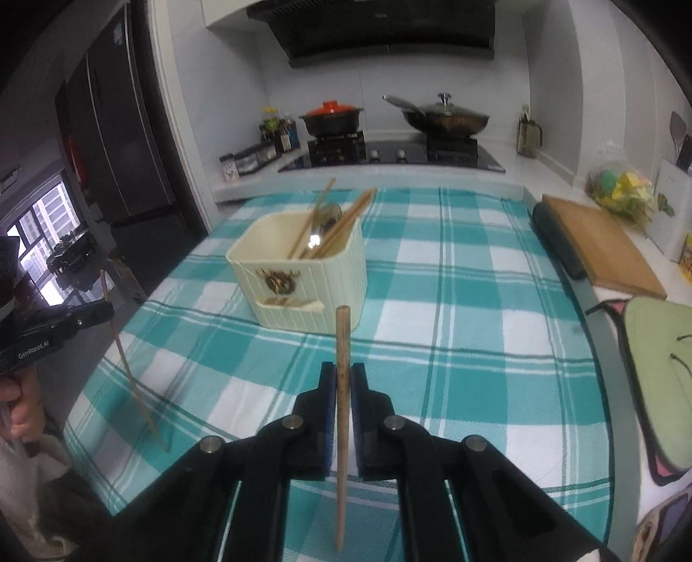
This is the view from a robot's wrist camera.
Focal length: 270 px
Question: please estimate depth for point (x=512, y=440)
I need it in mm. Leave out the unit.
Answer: 210

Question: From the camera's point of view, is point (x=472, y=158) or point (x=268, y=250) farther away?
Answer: point (x=472, y=158)

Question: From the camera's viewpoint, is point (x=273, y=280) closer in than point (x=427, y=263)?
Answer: yep

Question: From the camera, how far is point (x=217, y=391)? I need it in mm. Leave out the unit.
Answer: 314

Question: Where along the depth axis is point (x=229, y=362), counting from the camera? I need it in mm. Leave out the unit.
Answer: 347

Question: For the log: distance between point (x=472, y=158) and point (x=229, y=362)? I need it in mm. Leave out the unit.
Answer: 887

